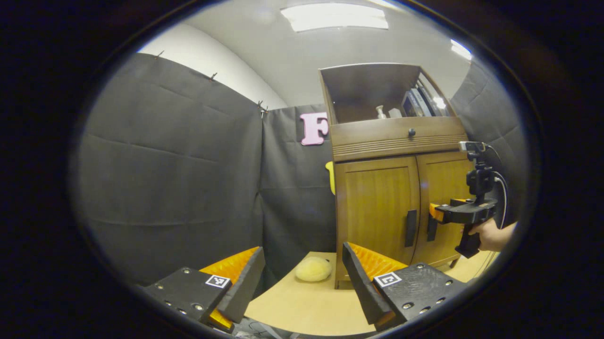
Tell me how much more distant point <239, 101> is than the shoe cabinet located at <394, 136>.
Answer:
52.8 centimetres.
What's the z-distance of point <341, 76> from the camera?
Answer:
68.4 centimetres.
What depth does the camera see point <415, 109> at?
Answer:
55.0 centimetres.
I'd like the distance from the camera to point <246, 105>.
Answer:
104.1 centimetres.
Quick one: depth of point <306, 64>?
Answer:
163.3 centimetres.
Can you estimate how far point <246, 105> is from the shoe cabinet located at <394, 136>?
Answer:
107.2 centimetres.
Could you estimate how far point <320, 198> is from the camera?
Answer:
105.4 centimetres.
How far back from the lens is point <291, 218>?
Answer:
105.4 centimetres.
